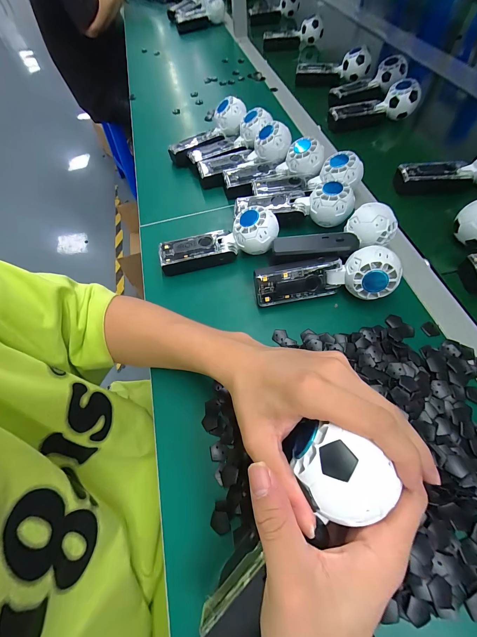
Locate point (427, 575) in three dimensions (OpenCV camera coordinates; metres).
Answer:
(0.146, 0.198, 0.209)

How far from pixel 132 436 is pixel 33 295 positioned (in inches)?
7.65

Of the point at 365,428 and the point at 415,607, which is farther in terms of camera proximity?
the point at 415,607

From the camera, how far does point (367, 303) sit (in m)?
0.342

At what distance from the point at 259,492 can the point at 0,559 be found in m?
0.184

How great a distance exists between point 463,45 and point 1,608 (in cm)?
178.6

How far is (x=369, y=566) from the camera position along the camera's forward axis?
13.8cm

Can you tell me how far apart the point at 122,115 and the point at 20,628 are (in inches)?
66.02

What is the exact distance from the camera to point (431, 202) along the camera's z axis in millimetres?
459

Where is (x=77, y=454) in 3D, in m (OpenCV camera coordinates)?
(-0.171, 0.144, 0.289)

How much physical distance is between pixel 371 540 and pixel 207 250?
337 mm

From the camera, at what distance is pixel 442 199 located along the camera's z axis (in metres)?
0.454

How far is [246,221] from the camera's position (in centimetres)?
36.8

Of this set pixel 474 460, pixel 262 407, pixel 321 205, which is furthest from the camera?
pixel 321 205

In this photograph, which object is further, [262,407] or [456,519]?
[456,519]

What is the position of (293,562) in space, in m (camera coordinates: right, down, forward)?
(0.027, 0.121, 0.135)

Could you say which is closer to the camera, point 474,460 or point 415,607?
point 415,607

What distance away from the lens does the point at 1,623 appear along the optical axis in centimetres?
17.0

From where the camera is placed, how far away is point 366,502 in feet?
0.476

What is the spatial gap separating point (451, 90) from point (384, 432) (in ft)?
4.768

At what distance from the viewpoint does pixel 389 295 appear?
0.334 m

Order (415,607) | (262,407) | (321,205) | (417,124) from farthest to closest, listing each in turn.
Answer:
(417,124), (321,205), (415,607), (262,407)

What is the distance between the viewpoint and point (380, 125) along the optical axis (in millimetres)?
560
